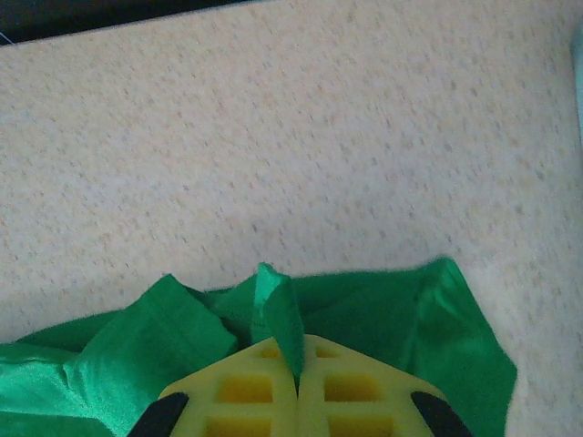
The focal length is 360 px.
[request] please estimate depth for the point at (128, 238)
(in centimeters)
[reply] Close to 28.5 centimeters.
[request] If I'm looking through this camera, how far away is the point at (557, 55) in centimeters?
[reply] Depth: 24.0 centimeters.
[request] Distance of the point at (506, 134) from the lens in centimeters?
[reply] Estimated at 23.3 centimeters.
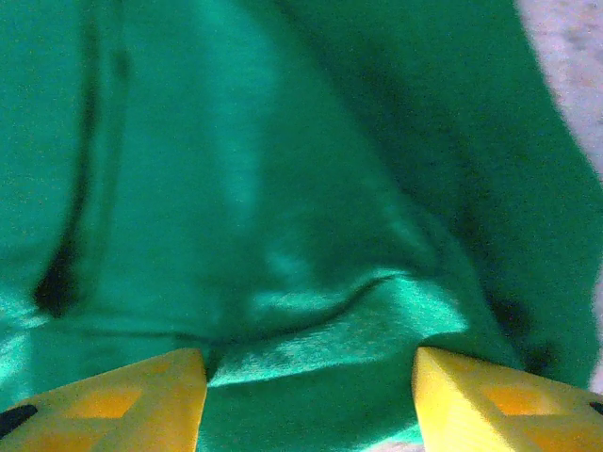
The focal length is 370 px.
[request] please estimate depth for the point at (496, 136)
(in centimeters)
[reply] Close to 9.0 centimeters.
[request] If I'm looking through this camera, how far away is the point at (298, 181) in centimeters?
[reply] Depth: 9.4 centimeters.
[request] Distance of the point at (347, 427) from the lens in centimeters?
[reply] Estimated at 9.8 centimeters.
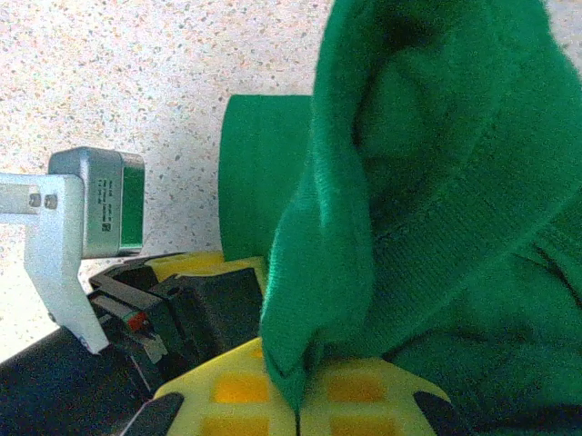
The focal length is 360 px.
[request] please estimate depth for the point at (202, 167)
(in centimeters)
[reply] Close to 23.3 centimeters.
[request] If I'm looking through this camera, how far away is the point at (163, 199) in centimeters?
[reply] Depth: 24.6 centimeters.
[request] Distance of the point at (388, 44) from the lens in centimeters?
[reply] Estimated at 7.9 centimeters.
